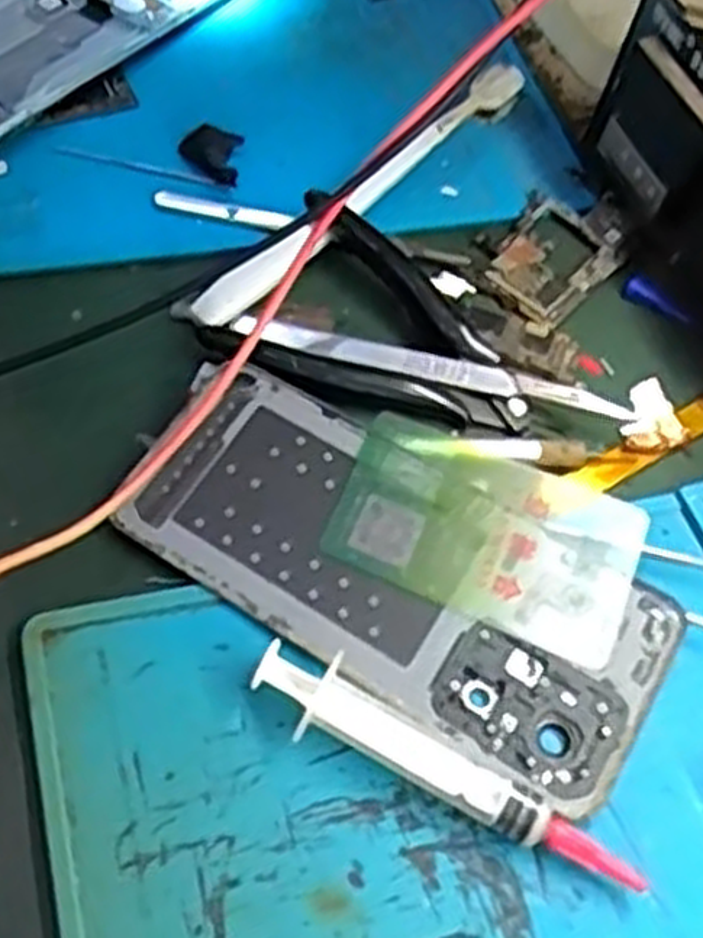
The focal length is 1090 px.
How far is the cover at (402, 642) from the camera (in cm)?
31.5
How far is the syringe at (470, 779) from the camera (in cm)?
27.9
